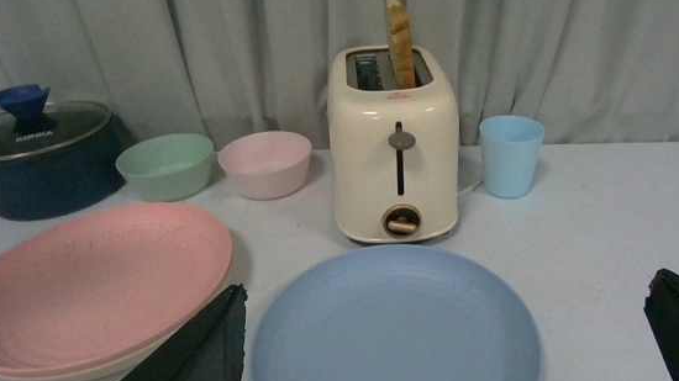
Find the gripper displacement, left-right and up-down in the camera view, that aligns it with the cream plate located at column 53, row 375. The offset is 0.252m left and 0.234m down.
How far am I from the blue plate located at column 398, row 354, measured at the fingertips? approx 0.317m
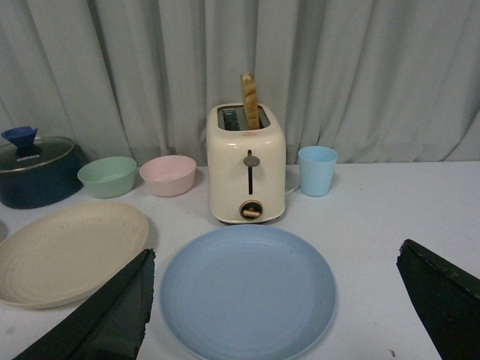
How far am I from the blue plate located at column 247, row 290, measured at the fingertips? approx 0.318m
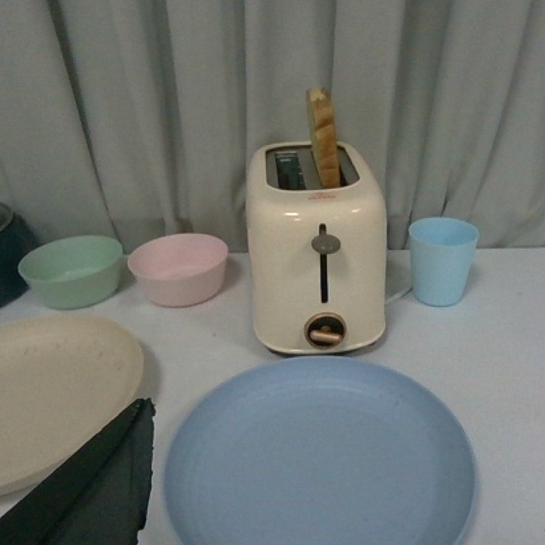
How far am I from the blue plate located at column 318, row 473, measured at the fingertips? approx 0.318m
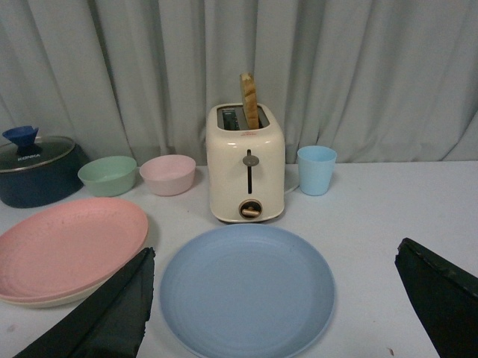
How far am I from the blue plate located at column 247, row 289, measured at the fingertips? approx 0.319m
